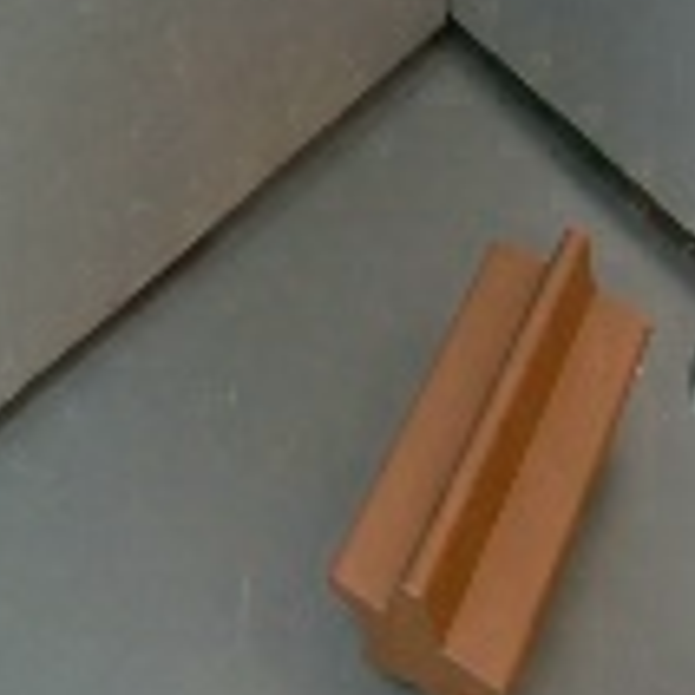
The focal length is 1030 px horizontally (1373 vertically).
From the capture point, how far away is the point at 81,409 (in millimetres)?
343

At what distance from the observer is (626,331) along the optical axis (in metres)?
0.300

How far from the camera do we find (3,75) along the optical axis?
33.0cm

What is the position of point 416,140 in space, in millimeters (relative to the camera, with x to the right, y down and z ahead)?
(26, -59, 388)

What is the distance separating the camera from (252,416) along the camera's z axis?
338 mm

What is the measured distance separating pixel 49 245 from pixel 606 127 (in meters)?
0.196

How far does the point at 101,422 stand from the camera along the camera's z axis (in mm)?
340

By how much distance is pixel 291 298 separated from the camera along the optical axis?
0.358 m

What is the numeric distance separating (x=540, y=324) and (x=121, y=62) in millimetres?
158

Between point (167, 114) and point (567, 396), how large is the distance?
156 millimetres

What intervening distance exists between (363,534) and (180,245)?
122 mm

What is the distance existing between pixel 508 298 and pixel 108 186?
0.136 metres

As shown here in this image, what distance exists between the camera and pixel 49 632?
309 mm

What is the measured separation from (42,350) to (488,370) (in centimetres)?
14.6

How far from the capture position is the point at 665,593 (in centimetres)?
30.1

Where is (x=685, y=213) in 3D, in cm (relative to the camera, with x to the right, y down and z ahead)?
(11.8, -3.5, 35.1)

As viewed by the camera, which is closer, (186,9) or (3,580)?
(3,580)

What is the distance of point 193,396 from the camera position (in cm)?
34.2

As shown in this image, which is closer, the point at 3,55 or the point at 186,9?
the point at 3,55

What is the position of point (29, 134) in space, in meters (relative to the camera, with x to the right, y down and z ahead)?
(-0.101, -0.051, 0.335)
